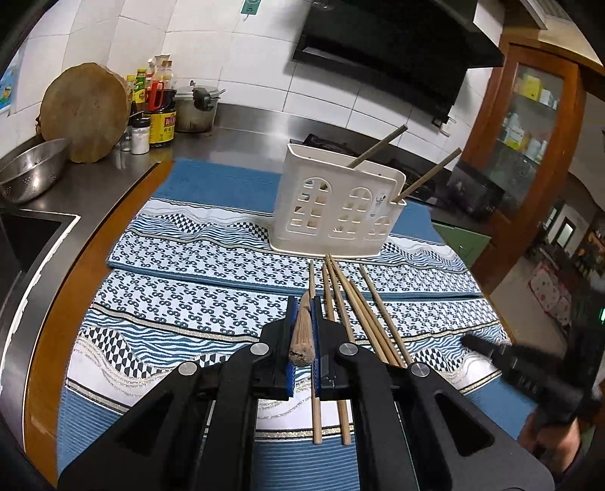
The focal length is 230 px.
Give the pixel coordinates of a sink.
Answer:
[27, 242]

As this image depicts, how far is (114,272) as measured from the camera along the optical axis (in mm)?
219

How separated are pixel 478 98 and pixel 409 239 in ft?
4.53

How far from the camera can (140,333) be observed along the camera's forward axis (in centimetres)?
18.0

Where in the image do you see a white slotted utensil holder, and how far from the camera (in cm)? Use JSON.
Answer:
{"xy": [337, 204], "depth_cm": 30.1}

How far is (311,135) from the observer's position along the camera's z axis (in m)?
0.92

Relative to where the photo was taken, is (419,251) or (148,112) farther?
(148,112)

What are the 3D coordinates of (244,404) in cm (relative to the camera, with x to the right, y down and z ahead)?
(-1.6, 4.2, 5.0)

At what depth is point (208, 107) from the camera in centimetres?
63.2

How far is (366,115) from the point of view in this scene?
1030 millimetres

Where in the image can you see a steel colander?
(32, 172)

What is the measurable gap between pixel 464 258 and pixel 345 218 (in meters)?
1.08

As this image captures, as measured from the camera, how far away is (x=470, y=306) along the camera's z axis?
0.36m

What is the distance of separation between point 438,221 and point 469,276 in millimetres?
489

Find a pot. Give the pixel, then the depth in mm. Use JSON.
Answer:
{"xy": [197, 108], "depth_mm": 676}

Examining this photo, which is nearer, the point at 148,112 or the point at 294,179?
the point at 294,179

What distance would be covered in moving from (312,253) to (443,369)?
254 millimetres

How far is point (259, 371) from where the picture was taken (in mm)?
68

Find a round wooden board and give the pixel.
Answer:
[85,111]

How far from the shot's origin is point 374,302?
309mm

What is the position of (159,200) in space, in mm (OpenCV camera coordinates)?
(-255, -76, 346)

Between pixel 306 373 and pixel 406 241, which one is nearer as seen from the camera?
pixel 306 373

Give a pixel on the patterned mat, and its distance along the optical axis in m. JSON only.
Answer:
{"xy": [197, 280], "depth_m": 0.253}
